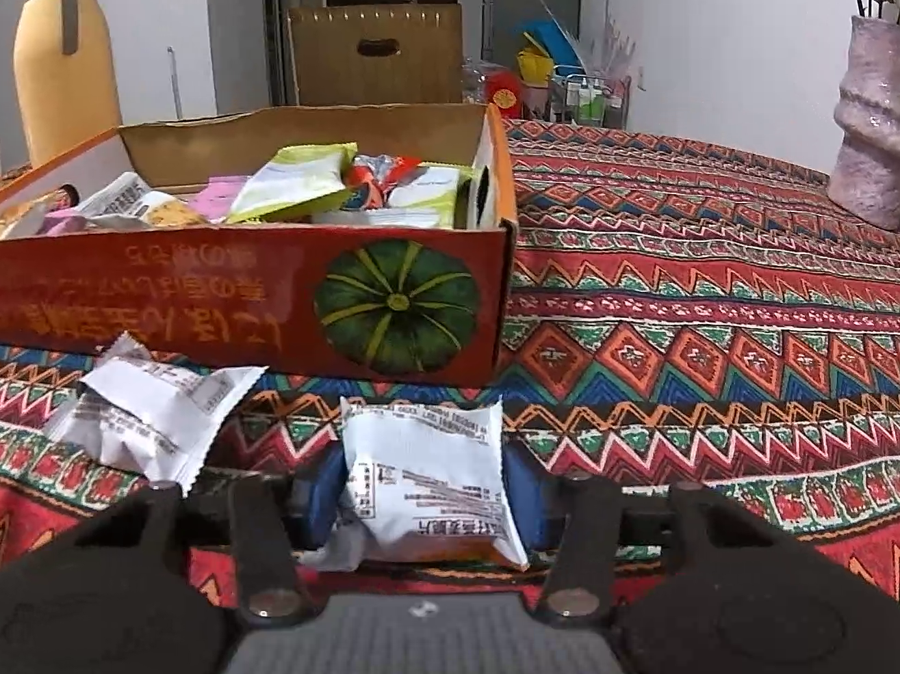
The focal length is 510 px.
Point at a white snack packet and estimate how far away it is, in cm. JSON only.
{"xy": [426, 483], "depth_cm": 12.2}
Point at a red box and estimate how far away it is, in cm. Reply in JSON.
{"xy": [323, 301], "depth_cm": 18.3}
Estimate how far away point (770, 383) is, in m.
0.20
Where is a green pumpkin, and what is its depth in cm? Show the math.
Position in the image: (395, 304)
Edges: (324, 278), (472, 337)
Apparent size = sqrt((472 - 324)**2 + (337 - 278)**2) = 159 px
True size ~ 5.7 cm
Depth = focal length * true size / apparent size = 510 * 5.7 / 159 = 18.3 cm
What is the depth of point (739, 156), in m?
0.54
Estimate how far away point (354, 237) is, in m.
0.17
